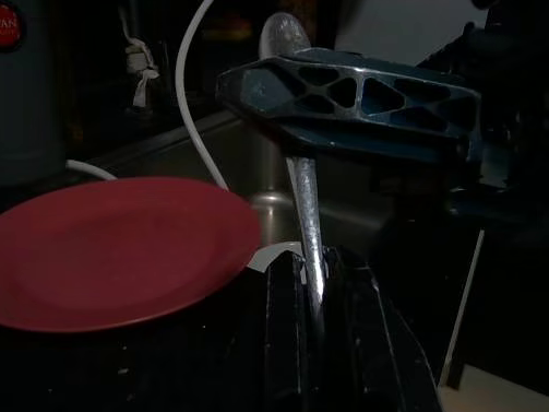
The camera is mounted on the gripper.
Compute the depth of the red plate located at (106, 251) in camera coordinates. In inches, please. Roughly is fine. Estimated at 14in.
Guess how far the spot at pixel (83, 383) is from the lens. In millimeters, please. Looks like 240mm.
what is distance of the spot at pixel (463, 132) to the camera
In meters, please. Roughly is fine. 0.13m.
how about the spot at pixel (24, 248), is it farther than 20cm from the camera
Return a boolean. True
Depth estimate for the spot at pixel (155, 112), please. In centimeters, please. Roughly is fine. The depth is 74cm.
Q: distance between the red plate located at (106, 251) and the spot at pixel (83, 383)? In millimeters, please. I'd say 140mm.
